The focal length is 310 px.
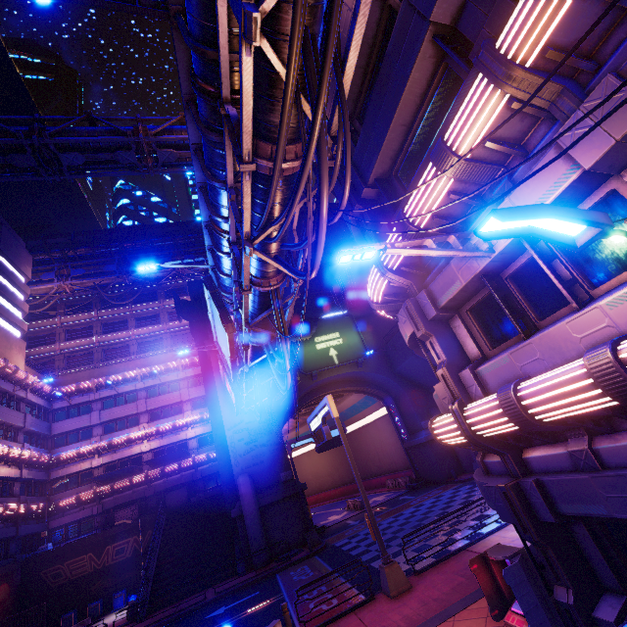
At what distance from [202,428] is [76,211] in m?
66.6

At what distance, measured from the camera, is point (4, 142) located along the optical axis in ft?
52.2

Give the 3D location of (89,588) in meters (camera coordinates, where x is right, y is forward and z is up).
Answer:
(-19.25, 26.95, -23.63)

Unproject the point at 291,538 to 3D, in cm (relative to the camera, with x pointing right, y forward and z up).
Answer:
(-168, 2391, -1715)

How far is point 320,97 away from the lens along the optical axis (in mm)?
4172

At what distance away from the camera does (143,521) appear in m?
29.8

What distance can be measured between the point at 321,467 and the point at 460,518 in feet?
118

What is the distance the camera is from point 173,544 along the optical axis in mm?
26125

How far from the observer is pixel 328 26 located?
3605mm

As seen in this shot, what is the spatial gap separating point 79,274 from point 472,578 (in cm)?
5655

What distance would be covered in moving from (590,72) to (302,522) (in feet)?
93.8

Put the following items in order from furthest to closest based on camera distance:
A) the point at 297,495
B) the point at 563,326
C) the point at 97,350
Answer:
1. the point at 97,350
2. the point at 297,495
3. the point at 563,326

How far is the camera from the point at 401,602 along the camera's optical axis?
33.5ft

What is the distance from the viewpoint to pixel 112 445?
35.8 m

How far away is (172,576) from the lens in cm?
2308

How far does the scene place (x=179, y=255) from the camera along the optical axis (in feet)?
171

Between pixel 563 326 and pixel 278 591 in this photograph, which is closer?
pixel 563 326

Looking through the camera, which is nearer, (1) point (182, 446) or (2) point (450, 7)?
(2) point (450, 7)

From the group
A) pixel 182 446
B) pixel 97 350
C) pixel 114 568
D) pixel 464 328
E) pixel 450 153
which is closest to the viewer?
pixel 450 153

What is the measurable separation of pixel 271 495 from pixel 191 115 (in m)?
25.6

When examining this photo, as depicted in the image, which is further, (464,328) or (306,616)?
(306,616)

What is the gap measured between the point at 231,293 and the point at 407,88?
36.4 feet

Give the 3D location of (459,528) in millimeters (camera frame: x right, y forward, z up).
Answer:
(7267, 15555, -10670)
